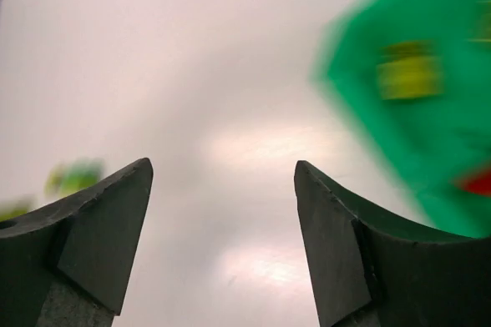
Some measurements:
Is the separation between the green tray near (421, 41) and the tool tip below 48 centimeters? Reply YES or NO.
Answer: YES
